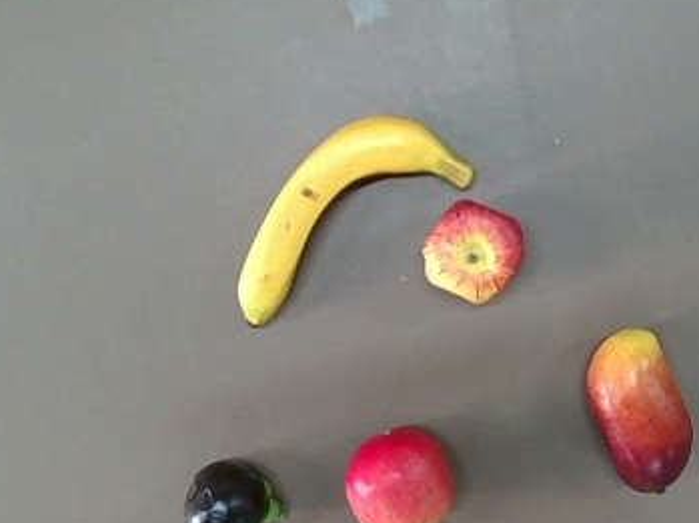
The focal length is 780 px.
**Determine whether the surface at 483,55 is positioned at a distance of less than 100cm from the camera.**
yes

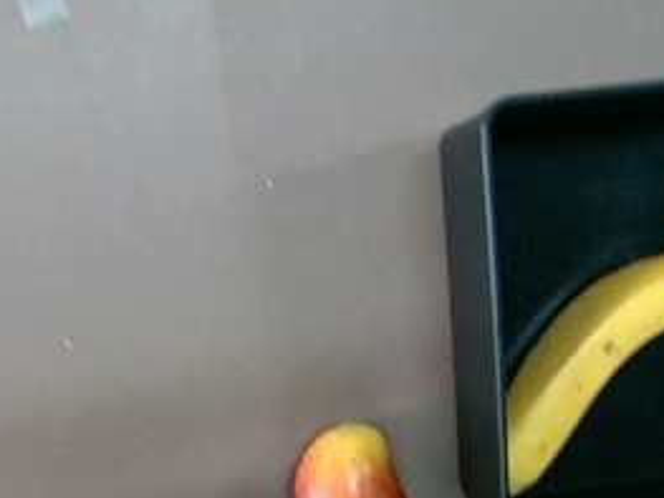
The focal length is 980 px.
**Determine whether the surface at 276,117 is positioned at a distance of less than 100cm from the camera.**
yes

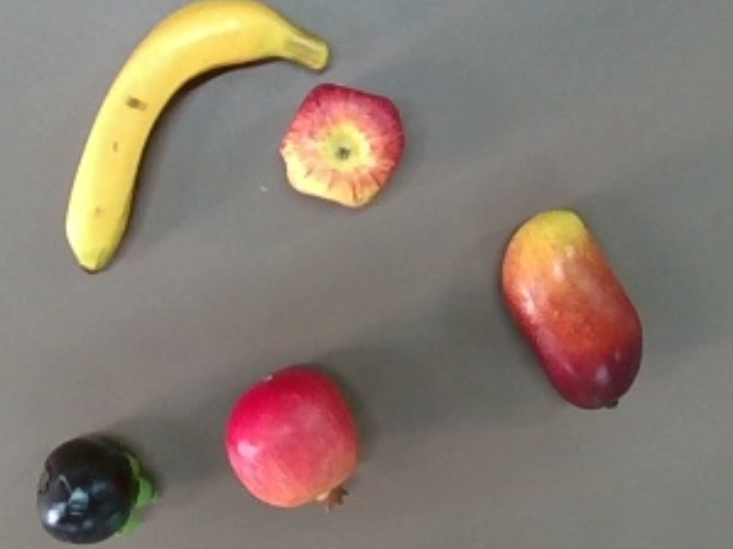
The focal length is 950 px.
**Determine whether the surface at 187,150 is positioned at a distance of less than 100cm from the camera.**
yes

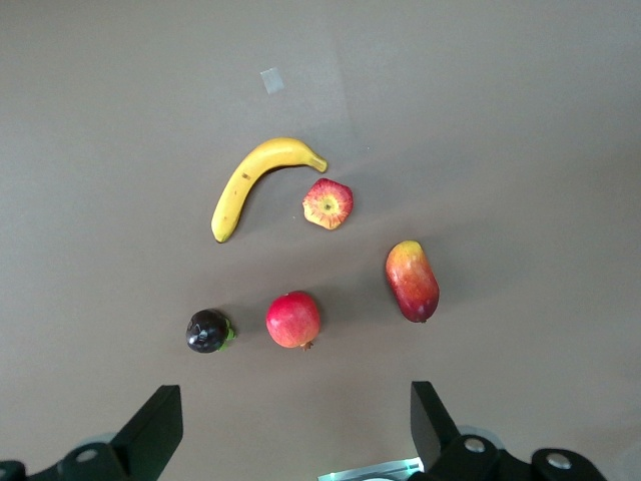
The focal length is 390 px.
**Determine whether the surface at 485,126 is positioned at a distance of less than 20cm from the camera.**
no

